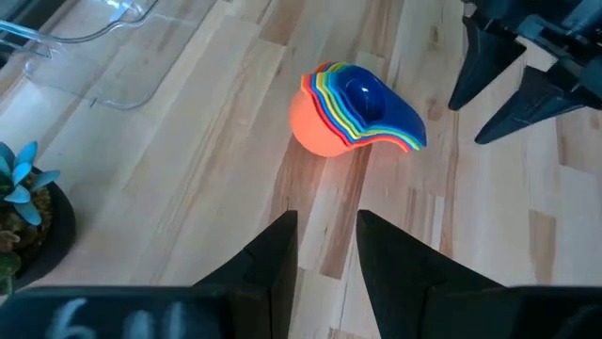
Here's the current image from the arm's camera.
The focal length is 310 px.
Q1. Is the target, the small potted succulent near (36, 210), left or right of where the fingers are?
A1. Left, as far as I can tell.

Q2. What advance is still needed to bring the fingertips level with the small potted succulent near (36, 210)? Round it.
A2. Estimated 0.08 metres.

